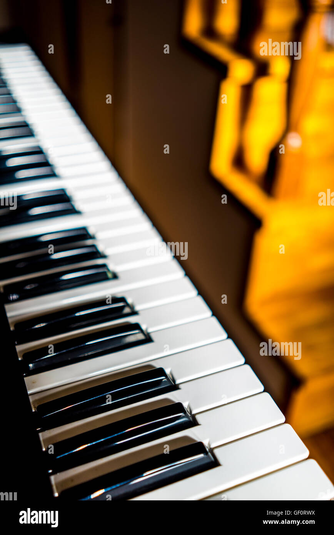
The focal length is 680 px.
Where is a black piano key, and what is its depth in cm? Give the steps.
Position in the image: (144, 475)
Edge pixels: (62, 499), (212, 455)
Size in the image = √((212 − 62)² + (499 − 455)²) = 156 px
Real size ≈ 8.2 cm
Depth = focal length × real size ÷ size in the image = 680 × 8.2 ÷ 156 = 35.7 cm
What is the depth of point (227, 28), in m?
0.434
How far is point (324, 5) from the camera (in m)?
0.338
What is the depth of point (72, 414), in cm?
38.1
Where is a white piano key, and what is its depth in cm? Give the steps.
Position in the image: (195, 436)
Edge pixels: (51, 481), (295, 434)
Size in the image = √((295 − 51)² + (481 − 434)²) = 248 px
Real size ≈ 13.3 cm
Depth = focal length × real size ÷ size in the image = 680 × 13.3 ÷ 248 = 36.5 cm
